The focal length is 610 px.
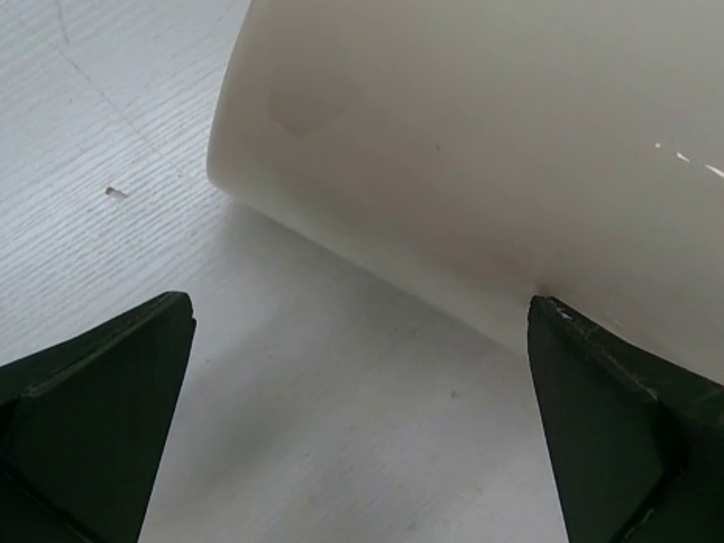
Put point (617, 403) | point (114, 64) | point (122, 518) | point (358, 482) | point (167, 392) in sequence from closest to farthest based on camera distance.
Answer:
point (617, 403)
point (122, 518)
point (167, 392)
point (114, 64)
point (358, 482)

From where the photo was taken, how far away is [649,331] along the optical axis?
0.146 m

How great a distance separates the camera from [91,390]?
10.3cm

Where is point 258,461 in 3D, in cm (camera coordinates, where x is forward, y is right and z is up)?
(30.1, -5.0, -9.1)

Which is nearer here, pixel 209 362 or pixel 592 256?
pixel 592 256

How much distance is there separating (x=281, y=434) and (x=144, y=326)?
0.193 meters

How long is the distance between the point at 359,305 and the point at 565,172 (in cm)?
19.8

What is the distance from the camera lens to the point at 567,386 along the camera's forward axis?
118 mm

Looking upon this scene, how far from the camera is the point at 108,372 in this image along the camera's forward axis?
0.356 feet

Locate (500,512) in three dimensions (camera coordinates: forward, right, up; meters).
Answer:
(0.333, 0.074, -0.129)

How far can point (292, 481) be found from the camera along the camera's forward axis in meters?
0.305

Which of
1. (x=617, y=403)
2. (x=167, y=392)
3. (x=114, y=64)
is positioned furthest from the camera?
(x=114, y=64)

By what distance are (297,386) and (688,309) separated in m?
0.204

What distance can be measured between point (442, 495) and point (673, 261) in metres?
0.226

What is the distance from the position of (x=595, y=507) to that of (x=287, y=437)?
219 mm

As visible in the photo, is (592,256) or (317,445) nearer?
(592,256)

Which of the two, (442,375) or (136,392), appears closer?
(136,392)

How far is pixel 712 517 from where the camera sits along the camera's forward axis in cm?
6.7

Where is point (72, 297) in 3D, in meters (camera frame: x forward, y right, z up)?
(0.282, -0.132, -0.012)

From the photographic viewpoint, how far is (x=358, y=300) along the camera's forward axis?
1.040ft

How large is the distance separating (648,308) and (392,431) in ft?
0.649

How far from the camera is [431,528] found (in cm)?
32.2

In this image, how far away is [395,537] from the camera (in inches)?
12.50
